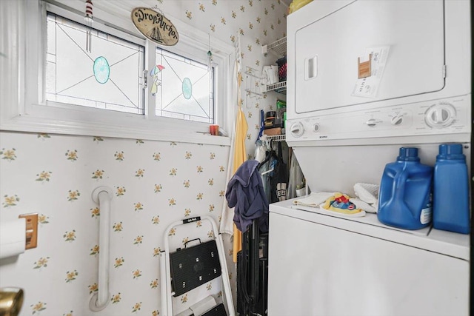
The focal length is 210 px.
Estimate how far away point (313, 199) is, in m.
1.031
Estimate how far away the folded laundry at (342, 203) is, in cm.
91.6
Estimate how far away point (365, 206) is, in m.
0.887
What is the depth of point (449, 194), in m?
0.685
